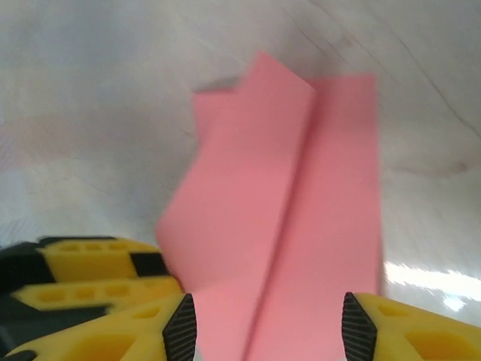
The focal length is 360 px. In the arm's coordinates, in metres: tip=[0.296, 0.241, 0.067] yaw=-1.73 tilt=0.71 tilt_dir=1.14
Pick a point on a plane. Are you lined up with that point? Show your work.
Plane: at (285, 230)
Going straight down, the gripper lands at: (363, 236)
Gap right in the picture ≈ -0.036 m
Gap up in the picture ≈ -0.008 m
Picture right, in the arm's axes = (cos(yaw), sin(yaw)) = (cos(-1.73), sin(-1.73)) = (-0.159, -0.987)
Picture up, in the arm's axes = (-sin(yaw), cos(yaw)) = (0.987, -0.159)
Move = gap right × picture right + gap up × picture up = -0.036 × (-0.159, -0.987) + (-0.008) × (0.987, -0.159) = (-0.002, 0.037) m
Target = tip + move = (0.296, 0.241) + (-0.002, 0.037) = (0.294, 0.278) m
Length of the move = √((-0.002)² + 0.037²) = 0.037 m
Lined up (within 0.02 m)? 0.037 ≥ 0.02, so no
